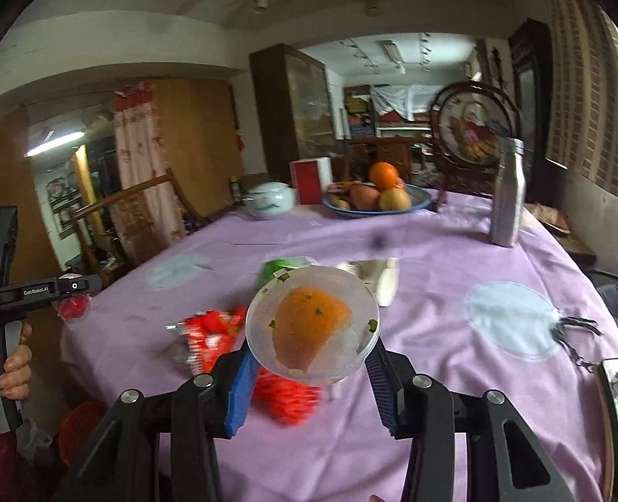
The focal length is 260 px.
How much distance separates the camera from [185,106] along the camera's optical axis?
6.119 ft

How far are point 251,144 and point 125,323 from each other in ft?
8.63

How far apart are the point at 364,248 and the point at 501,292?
24.4cm

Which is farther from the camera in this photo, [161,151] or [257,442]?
[161,151]

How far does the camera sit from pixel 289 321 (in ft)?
0.33

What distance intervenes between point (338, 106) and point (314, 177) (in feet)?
14.44

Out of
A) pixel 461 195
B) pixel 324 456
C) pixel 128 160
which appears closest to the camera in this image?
pixel 324 456

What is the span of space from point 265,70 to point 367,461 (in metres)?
2.88

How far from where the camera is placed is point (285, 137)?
2.42 m

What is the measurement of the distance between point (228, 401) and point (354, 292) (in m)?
0.07

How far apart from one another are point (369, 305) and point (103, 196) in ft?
13.49

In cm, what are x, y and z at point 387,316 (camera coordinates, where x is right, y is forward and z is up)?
(9.1, 28.3, -7.5)

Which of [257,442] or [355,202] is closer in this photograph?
[257,442]

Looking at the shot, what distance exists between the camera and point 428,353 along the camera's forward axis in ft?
0.72

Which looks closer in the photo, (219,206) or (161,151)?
(161,151)

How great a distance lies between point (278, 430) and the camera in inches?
6.46

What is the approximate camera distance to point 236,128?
100.26 inches

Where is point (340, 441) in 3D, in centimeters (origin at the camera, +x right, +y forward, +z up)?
(2.3, 15.2, -14.0)

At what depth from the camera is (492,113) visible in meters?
0.42

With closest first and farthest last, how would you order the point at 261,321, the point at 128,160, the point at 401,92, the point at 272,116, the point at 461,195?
the point at 261,321, the point at 461,195, the point at 128,160, the point at 272,116, the point at 401,92

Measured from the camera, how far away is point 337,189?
0.70 meters

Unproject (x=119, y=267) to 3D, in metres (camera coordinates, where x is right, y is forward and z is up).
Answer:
(-2.351, 2.572, -0.168)

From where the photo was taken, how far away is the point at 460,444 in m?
0.12
